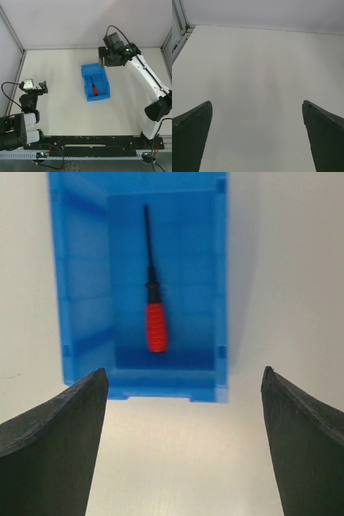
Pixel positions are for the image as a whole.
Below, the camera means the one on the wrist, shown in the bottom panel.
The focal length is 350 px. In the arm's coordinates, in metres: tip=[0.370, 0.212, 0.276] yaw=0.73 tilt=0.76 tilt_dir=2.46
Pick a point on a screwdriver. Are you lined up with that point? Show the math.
Screwdriver: pixel (153, 302)
Going straight down, the gripper lands at: (210, 331)
Offset right in the image ≈ -0.073 m
Offset up in the image ≈ 0.019 m
Image right, in the arm's axes = (cos(yaw), sin(yaw)) = (cos(0.73), sin(0.73)) = (0.745, 0.667)
Image up, in the arm's axes = (-sin(yaw), cos(yaw)) = (-0.667, 0.745)
Move = offset right × image right + offset up × image up = -0.073 × (0.745, 0.667) + 0.019 × (-0.667, 0.745) = (-0.067, -0.035) m
Goal = tip + move = (0.370, 0.212) + (-0.067, -0.035) = (0.303, 0.177) m
Distance to move = √((-0.067)² + (-0.035)²) = 0.076 m
Lined up (within 0.02 m)? 0.076 ≥ 0.02, so no
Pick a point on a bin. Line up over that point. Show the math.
Bin: pixel (85, 297)
Going straight down, the gripper lands at: (210, 331)
Offset right in the image ≈ -0.129 m
Offset up in the image ≈ 0.027 m
Image right, in the arm's axes = (cos(yaw), sin(yaw)) = (cos(0.73), sin(0.73)) = (0.745, 0.667)
Image up, in the arm's axes = (-sin(yaw), cos(yaw)) = (-0.667, 0.745)
Move = offset right × image right + offset up × image up = -0.129 × (0.745, 0.667) + 0.027 × (-0.667, 0.745) = (-0.114, -0.066) m
Goal = tip + move = (0.370, 0.212) + (-0.114, -0.066) = (0.256, 0.146) m
Distance to move = √((-0.114)² + (-0.066)²) = 0.132 m
Lined up to begin with (within 0.02 m)? 0.132 ≥ 0.02, so no
